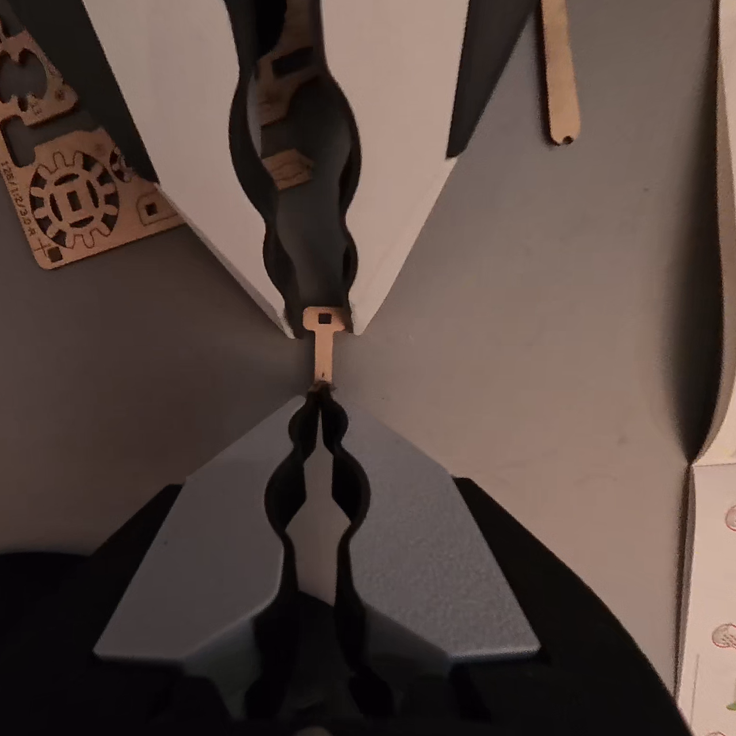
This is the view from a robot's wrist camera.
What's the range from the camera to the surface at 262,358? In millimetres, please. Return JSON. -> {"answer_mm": 163}
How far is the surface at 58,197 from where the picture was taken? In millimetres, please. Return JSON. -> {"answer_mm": 155}
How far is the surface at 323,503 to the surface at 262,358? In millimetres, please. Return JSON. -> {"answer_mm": 58}
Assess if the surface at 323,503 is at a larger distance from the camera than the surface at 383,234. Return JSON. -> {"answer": true}
